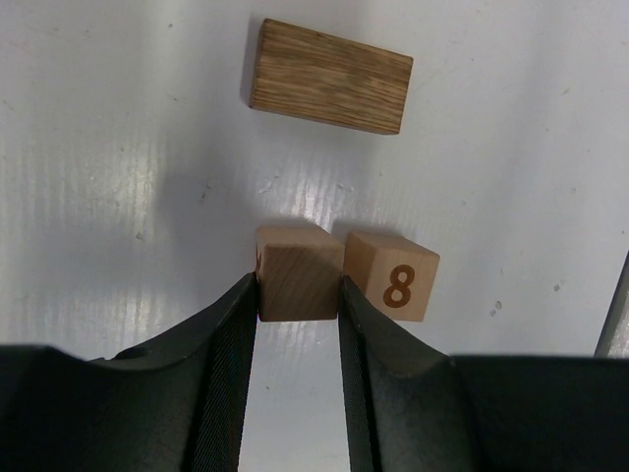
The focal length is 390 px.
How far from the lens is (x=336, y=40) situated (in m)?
0.139

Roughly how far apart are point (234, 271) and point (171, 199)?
3.9cm

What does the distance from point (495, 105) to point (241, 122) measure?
118mm

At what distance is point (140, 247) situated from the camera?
15.1 centimetres

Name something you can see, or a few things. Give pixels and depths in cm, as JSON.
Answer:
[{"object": "numbered cube", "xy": [393, 278], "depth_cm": 15.1}, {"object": "plain cube", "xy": [300, 268], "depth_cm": 13.8}, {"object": "bench", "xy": [119, 147], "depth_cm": 14.1}, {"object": "loose brick", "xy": [331, 75], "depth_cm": 14.1}]

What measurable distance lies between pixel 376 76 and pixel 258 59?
0.147 feet

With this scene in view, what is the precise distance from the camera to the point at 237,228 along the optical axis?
160mm

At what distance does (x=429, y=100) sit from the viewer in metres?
0.169

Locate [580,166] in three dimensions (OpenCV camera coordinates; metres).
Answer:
(0.140, -0.038, 0.199)

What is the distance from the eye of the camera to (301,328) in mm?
178

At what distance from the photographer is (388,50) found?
14.5 centimetres

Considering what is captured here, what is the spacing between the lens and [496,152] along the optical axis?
0.603 ft

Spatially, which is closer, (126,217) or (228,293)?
(228,293)

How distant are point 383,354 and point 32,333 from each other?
14.3 centimetres

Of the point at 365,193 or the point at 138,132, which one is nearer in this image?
the point at 138,132

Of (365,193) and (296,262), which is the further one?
(365,193)

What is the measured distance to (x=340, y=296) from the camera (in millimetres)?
133

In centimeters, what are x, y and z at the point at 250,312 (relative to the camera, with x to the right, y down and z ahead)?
(-2.1, 2.4, 12.8)
